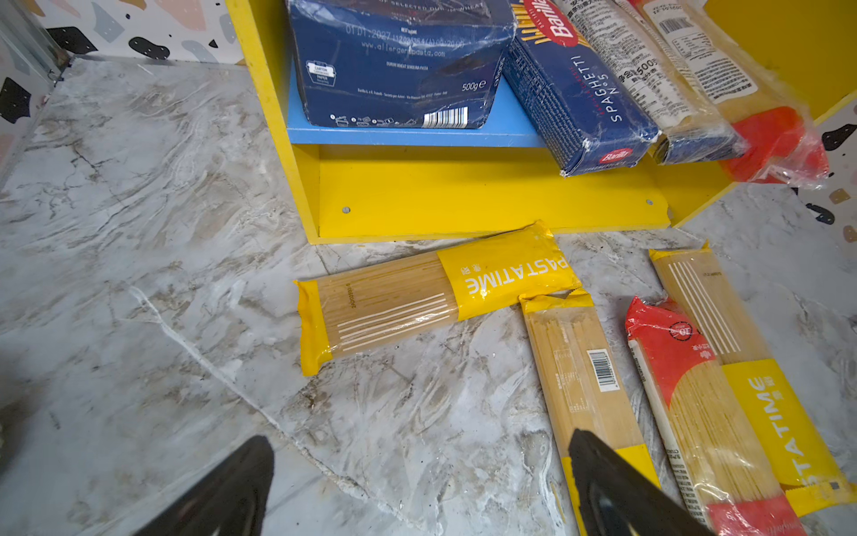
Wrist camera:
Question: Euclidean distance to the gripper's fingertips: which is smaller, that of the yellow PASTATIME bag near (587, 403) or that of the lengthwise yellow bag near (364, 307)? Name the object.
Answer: the lengthwise yellow bag

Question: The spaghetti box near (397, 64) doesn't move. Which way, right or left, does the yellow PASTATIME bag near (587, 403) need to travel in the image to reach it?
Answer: left

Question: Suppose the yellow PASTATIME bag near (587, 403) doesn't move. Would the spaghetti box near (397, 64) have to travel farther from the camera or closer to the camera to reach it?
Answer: farther

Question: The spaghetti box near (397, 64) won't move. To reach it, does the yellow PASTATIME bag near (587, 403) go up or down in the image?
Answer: up

